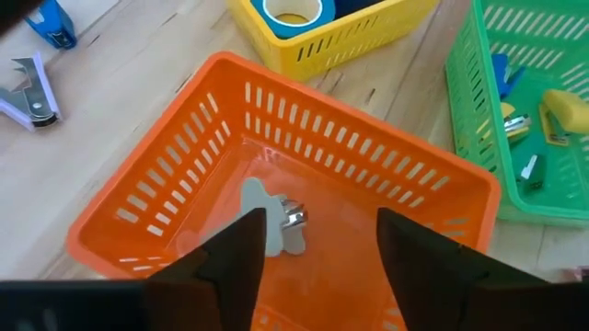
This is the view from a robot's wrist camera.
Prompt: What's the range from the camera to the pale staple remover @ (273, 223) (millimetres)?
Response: 133mm

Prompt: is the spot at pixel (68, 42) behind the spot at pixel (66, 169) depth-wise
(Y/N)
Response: Y

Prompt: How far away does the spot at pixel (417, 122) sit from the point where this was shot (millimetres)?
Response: 212mm

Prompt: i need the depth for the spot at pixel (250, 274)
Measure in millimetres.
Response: 82mm

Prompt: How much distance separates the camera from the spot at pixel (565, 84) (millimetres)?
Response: 221mm

